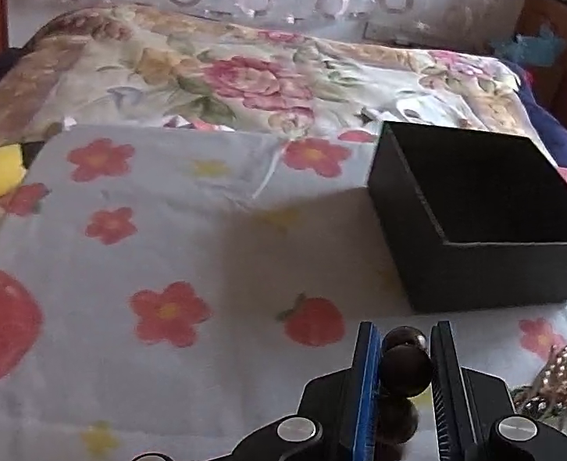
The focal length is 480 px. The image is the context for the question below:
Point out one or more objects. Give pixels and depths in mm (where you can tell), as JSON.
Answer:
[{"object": "flower-printed white bedsheet", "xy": [134, 248], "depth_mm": 284}, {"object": "dark brown wooden bead bracelet", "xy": [405, 369]}]

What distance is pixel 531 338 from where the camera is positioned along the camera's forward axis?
260 millimetres

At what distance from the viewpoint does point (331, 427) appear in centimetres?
8.3

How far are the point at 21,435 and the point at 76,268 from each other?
10.6cm

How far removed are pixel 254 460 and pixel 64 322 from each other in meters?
0.201

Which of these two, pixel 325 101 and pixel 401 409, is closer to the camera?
pixel 401 409

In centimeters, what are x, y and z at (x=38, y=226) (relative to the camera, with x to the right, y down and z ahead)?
(-16.3, -0.2, 28.7)

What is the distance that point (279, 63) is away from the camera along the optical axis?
3.867 ft

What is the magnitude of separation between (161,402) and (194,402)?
16 mm

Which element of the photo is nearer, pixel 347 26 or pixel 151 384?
pixel 151 384

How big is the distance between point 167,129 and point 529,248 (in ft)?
0.951

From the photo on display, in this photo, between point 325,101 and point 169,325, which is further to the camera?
point 325,101

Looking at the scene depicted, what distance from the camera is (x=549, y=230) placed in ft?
1.016

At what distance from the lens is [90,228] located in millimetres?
292

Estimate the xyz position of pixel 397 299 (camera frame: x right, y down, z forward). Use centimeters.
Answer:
(6.6, 4.1, 27.7)

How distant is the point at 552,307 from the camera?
0.280 m

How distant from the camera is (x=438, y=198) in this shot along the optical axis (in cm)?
34.5

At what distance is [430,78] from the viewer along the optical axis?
124.3 cm
